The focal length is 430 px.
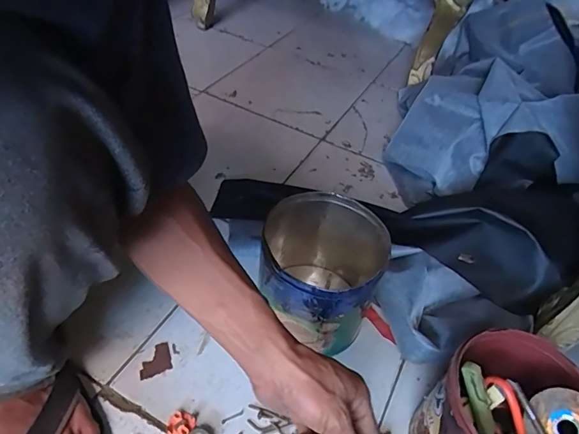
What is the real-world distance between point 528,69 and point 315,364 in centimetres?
97.4

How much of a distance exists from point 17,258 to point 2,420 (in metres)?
0.326

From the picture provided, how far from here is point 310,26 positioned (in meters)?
1.246

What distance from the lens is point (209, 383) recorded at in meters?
0.525

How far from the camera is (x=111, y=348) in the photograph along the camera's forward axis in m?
0.542

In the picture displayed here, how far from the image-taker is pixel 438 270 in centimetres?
59.7

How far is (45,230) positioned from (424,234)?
1.798 feet

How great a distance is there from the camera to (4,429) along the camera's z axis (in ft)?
1.361

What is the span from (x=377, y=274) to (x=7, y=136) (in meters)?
0.379

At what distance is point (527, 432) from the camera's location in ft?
1.316

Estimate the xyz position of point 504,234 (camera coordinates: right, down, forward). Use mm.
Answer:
(289, 24, 583)

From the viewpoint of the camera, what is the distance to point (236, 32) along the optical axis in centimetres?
115.2

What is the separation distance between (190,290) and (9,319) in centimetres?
17.7

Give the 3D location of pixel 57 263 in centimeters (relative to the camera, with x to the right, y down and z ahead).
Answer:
(-11.6, 2.3, 21.8)

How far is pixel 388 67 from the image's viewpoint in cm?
106.6

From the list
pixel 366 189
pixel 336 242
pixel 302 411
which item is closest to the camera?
pixel 302 411

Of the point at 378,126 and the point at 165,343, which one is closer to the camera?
the point at 165,343

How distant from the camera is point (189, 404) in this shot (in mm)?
505

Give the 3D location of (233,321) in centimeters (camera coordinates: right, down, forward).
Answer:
(-4.9, 9.2, 38.2)

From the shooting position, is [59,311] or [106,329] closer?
[59,311]

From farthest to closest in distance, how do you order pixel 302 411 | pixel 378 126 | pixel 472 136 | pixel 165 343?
pixel 378 126 > pixel 472 136 > pixel 165 343 > pixel 302 411

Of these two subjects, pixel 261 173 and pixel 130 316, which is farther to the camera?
pixel 261 173

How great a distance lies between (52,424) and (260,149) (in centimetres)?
56.2
